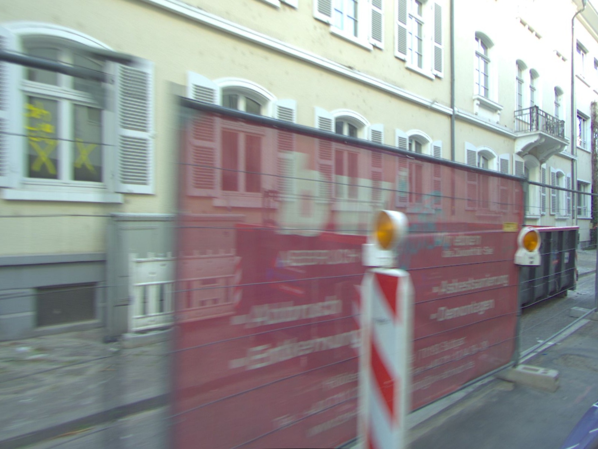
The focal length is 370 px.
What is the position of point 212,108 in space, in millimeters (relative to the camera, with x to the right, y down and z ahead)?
(-365, -468, 1559)

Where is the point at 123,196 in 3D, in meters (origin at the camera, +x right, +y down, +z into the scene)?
(-0.68, -0.10, 1.45)

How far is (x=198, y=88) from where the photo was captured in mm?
1540

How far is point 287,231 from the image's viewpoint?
1946 millimetres

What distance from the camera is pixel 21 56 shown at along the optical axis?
1213 mm

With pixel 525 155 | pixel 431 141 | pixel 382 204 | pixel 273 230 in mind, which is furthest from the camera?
pixel 525 155

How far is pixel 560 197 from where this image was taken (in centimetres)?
1876

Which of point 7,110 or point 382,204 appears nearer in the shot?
point 382,204

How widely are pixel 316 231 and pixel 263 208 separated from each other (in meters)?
0.37

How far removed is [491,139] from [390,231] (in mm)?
12786

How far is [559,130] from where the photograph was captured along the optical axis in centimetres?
1746

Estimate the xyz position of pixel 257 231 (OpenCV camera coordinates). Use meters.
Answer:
(-0.20, 0.03, 1.78)

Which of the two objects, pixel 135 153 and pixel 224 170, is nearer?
pixel 135 153

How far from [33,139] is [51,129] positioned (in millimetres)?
5692

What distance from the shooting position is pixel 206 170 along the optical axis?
1441 mm

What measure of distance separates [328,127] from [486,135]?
1307 centimetres

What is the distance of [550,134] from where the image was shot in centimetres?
1461

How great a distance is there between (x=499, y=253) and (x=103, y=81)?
3329mm

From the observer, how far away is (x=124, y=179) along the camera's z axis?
56.2 inches

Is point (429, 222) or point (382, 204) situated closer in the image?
point (382, 204)

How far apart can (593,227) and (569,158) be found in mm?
16660

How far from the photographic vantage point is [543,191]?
53.1ft

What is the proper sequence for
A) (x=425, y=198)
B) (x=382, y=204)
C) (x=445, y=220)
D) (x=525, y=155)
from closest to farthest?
(x=382, y=204), (x=425, y=198), (x=445, y=220), (x=525, y=155)
